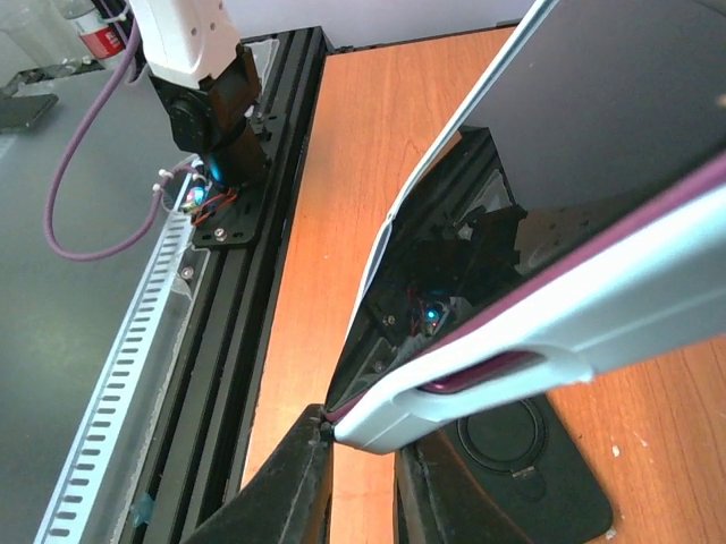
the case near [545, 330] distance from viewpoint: 0.042 m
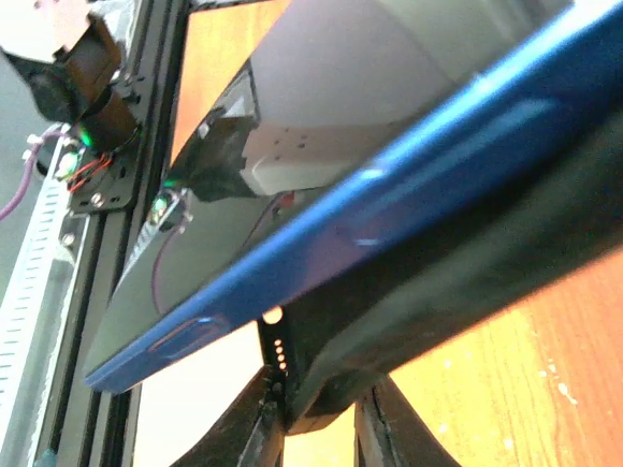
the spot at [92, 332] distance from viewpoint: 0.388 m
